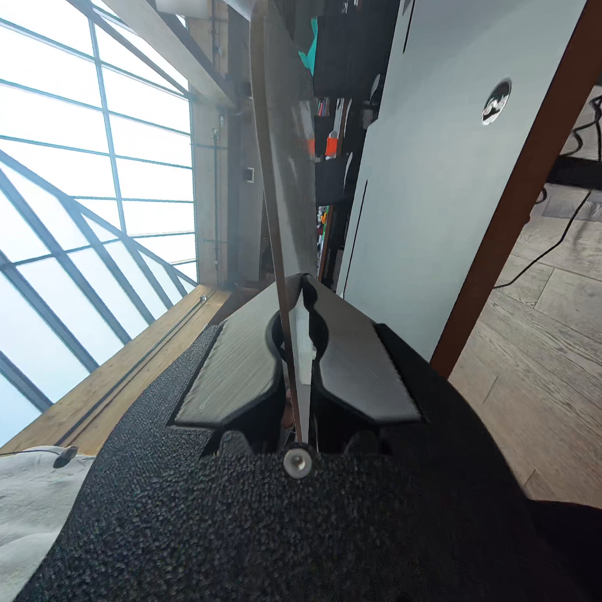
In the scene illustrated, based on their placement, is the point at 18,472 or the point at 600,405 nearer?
the point at 18,472

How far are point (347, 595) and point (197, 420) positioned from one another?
4.4 cm

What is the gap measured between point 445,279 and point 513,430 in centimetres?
112.3

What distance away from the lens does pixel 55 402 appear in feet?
11.766

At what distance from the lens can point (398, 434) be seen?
6.1cm

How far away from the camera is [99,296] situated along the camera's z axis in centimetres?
484.3

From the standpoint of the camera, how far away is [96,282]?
4.913 metres

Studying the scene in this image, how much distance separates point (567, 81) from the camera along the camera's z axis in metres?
0.183

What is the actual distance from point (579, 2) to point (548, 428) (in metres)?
1.160

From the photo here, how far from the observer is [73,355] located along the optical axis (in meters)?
4.096

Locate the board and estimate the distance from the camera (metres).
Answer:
(286, 195), 0.097 metres

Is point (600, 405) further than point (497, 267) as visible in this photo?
Yes

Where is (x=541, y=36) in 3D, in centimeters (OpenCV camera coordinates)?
(18.8, -20.7, 19.7)

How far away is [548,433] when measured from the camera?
86.9cm

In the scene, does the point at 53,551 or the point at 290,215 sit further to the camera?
the point at 290,215

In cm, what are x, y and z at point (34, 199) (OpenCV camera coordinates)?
(-460.4, -175.5, 437.1)

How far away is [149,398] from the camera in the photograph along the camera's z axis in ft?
0.226

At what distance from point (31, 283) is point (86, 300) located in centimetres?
81.5
